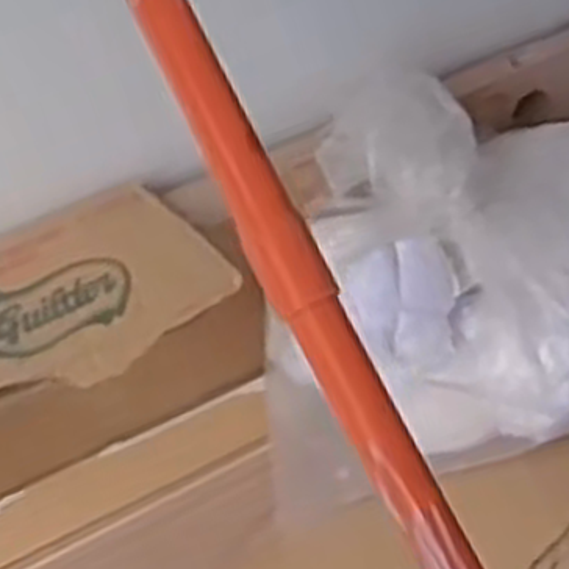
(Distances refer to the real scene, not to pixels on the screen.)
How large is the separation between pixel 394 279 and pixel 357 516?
0.272m

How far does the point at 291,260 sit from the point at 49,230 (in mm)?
879

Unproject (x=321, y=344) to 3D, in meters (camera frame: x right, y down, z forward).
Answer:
(0.013, 0.021, 0.442)

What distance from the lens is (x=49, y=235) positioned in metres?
1.281

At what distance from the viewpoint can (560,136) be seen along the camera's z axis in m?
1.417

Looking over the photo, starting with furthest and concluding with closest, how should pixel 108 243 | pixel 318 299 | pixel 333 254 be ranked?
pixel 333 254 → pixel 108 243 → pixel 318 299

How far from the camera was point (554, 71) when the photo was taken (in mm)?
1571

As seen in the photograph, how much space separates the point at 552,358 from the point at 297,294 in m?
0.869

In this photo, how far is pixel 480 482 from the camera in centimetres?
137.6

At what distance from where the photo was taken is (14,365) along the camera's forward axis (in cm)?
116.5

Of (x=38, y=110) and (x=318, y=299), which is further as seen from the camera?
(x=38, y=110)

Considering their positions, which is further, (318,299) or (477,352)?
(477,352)

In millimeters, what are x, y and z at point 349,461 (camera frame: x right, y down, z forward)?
(72, 198, 1384)

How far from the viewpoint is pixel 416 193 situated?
1349 millimetres

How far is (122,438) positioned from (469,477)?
1.358ft

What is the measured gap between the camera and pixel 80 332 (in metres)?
1.178

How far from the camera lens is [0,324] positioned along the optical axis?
3.937 ft

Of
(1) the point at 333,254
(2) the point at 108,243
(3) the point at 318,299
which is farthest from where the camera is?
(1) the point at 333,254

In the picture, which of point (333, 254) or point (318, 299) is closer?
point (318, 299)

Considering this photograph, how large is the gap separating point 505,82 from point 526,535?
54.4 centimetres

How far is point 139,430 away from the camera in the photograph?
4.881 ft

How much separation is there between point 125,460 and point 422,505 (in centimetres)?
109.6

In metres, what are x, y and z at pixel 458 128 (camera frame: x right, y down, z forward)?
(0.187, -0.165, 1.388)
